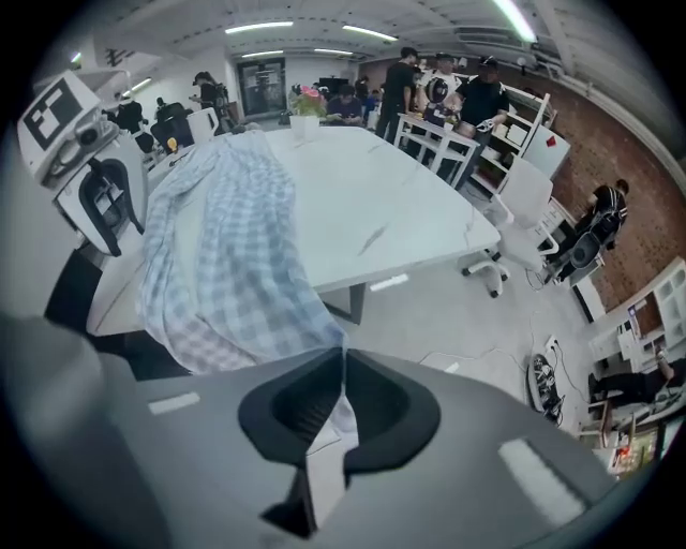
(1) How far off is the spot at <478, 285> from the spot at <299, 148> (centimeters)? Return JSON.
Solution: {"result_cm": 146.9}
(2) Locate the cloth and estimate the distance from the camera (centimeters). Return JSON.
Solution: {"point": [225, 247], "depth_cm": 14.6}
